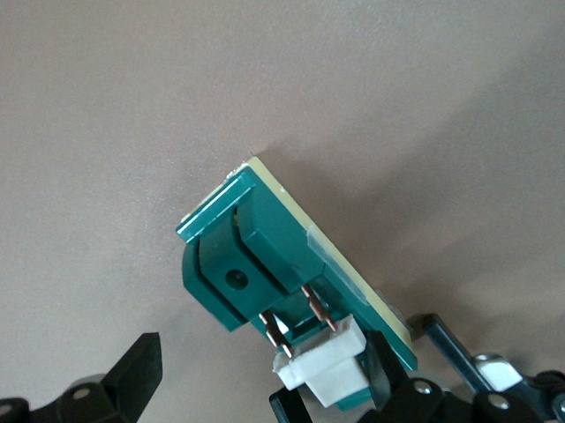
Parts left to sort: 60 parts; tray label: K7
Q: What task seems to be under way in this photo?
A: A robot gripper seems to be picking up or handling a small component on a plain surface.
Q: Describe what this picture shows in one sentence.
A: A teal plastic component with a cream-coloured edge, two coppery metal pieces and a white part sits on a plain greyish surface, with black gripper parts at the bottom of the view.
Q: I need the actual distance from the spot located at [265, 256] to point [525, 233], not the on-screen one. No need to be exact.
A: 12 cm
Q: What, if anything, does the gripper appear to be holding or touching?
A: The black gripper parts on the right overlap a teal and white component and may be touching it, but a firm grip can't be confirmed.
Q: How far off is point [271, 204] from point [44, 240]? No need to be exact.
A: 14 cm
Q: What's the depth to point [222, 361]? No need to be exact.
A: 20 cm
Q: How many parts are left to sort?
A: There are 60 parts left to sort.
